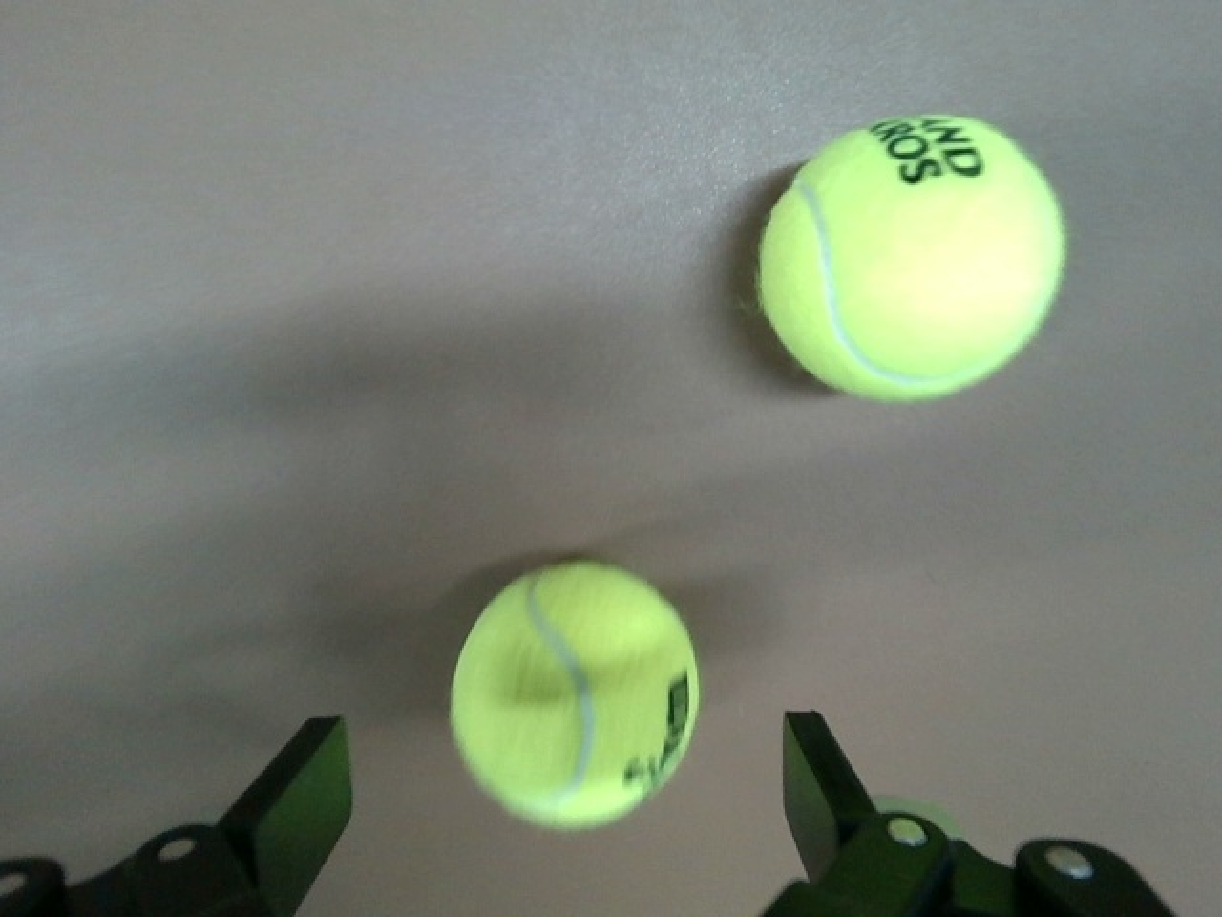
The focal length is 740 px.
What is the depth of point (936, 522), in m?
0.23
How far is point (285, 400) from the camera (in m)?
0.21
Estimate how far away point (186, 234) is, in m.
0.20
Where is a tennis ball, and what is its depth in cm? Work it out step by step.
Position in the image: (575, 696)
Endpoints: (483, 787), (668, 602)
Span in pixels = √((668 − 483)² + (787 − 602)²) = 262 px
Real span ≈ 6.6 cm
Distance = focal length × real span ÷ span in pixels = 740 × 6.6 ÷ 262 = 18.6 cm
